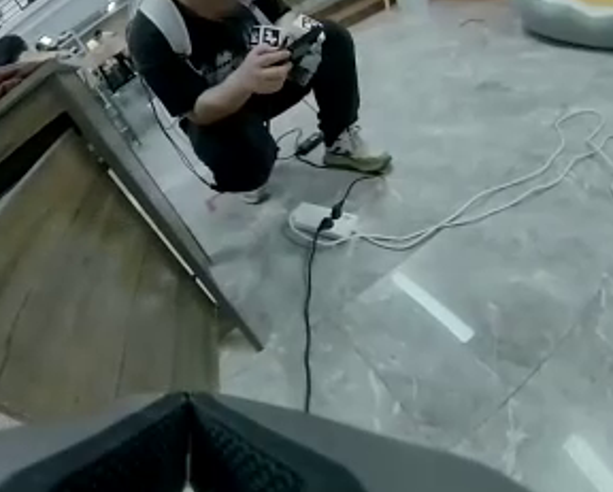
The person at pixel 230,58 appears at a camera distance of thirty-two inches.
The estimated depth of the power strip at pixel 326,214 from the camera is forty inches.
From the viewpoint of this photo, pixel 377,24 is ninety-five inches away.
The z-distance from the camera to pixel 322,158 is fifty inches.
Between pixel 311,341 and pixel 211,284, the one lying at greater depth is pixel 311,341.
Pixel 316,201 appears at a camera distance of forty-four inches.
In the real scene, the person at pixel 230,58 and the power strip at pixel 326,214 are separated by twenty-one inches, point to point.
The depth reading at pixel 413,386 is twenty-six inches.
